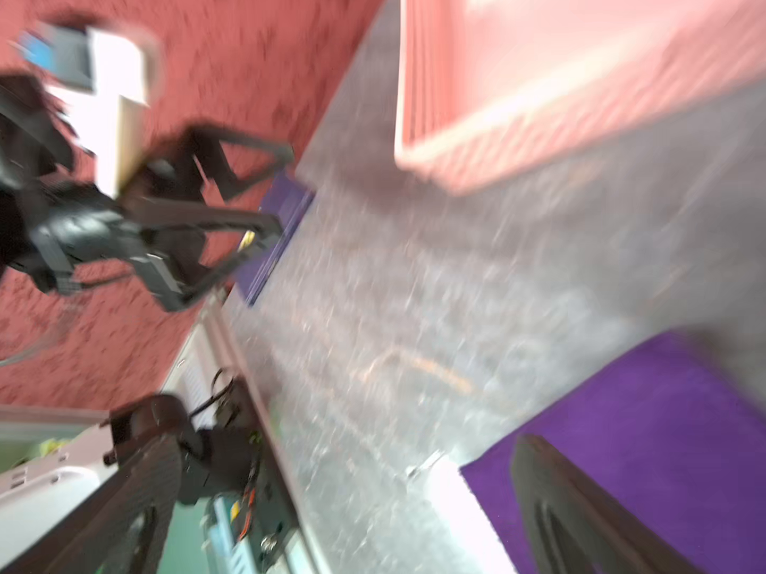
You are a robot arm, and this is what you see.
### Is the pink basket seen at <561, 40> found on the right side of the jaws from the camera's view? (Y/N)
Y

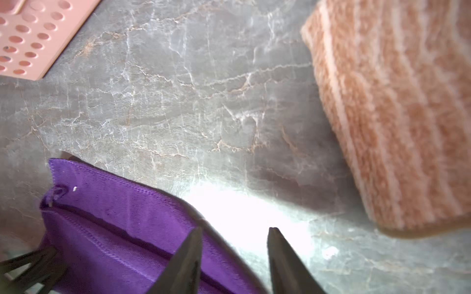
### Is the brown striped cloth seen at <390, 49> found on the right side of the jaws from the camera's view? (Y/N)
Y

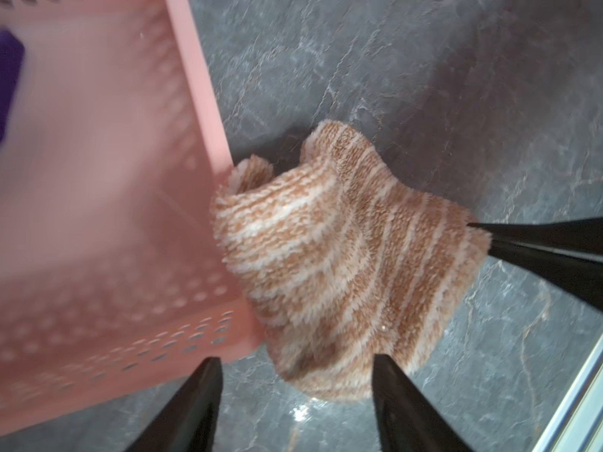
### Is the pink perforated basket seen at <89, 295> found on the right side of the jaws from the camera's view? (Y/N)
N

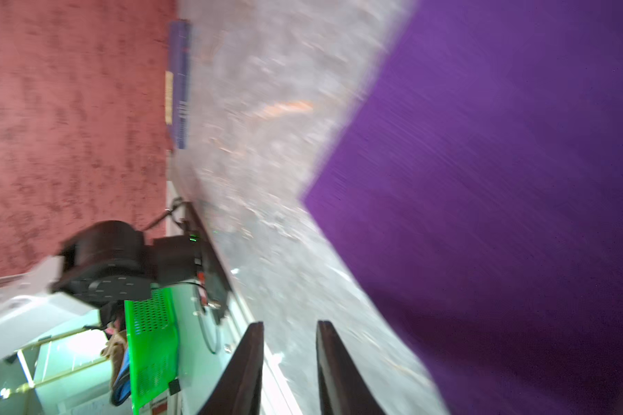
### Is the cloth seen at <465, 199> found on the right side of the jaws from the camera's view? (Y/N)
Y

